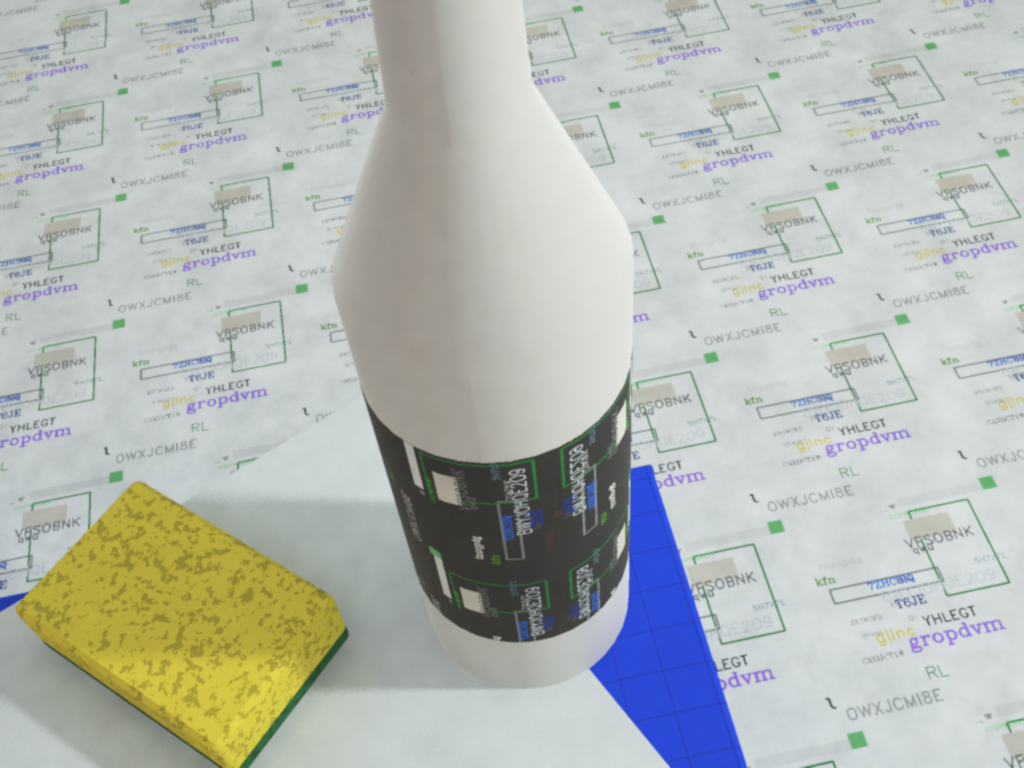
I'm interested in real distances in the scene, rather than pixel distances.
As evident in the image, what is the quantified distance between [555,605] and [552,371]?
0.120 m

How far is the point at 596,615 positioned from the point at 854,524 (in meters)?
0.850

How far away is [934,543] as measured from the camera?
1.157 m

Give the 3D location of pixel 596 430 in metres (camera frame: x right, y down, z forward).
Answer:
(0.022, 0.012, 0.305)

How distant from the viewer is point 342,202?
1512mm

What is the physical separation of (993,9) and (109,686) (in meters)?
1.618

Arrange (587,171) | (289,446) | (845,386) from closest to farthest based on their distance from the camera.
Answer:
(587,171)
(289,446)
(845,386)

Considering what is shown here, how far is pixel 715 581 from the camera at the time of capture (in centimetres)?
115.0

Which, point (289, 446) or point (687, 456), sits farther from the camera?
point (687, 456)

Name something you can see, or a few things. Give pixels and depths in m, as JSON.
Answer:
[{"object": "sponge", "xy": [186, 624], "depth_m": 0.409}]

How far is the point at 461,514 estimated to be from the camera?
0.321 meters

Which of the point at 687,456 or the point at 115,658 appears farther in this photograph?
the point at 687,456

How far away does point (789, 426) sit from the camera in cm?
125.3

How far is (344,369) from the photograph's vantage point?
4.414ft

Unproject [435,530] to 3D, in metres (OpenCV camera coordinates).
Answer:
(-0.022, 0.043, 0.337)

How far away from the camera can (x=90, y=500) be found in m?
1.262

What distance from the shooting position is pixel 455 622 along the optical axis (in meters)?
0.389

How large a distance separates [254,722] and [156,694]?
0.034m
